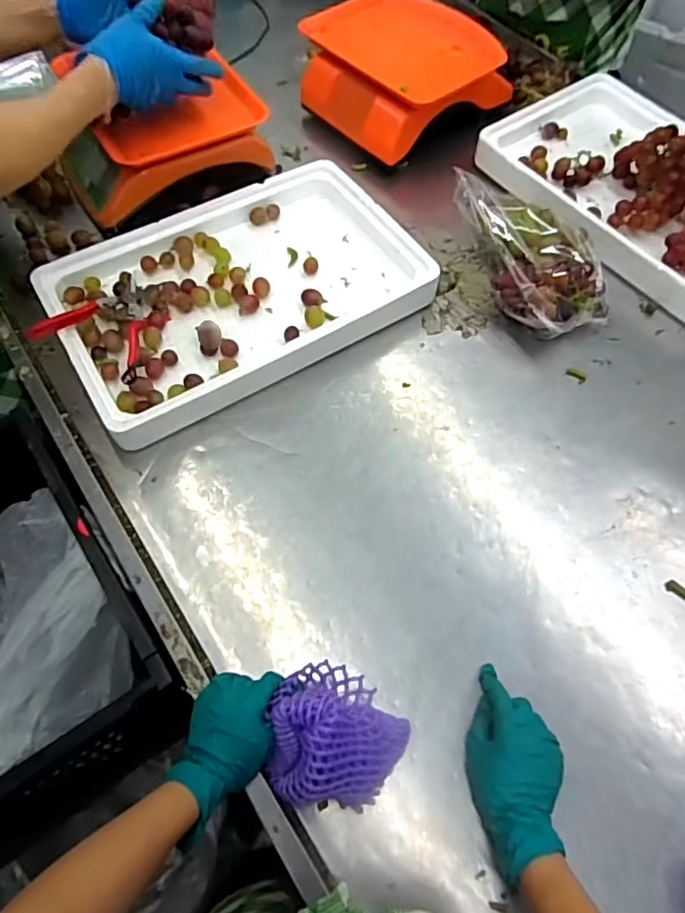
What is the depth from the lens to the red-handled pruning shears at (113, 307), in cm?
73.6
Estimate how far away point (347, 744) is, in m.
0.479
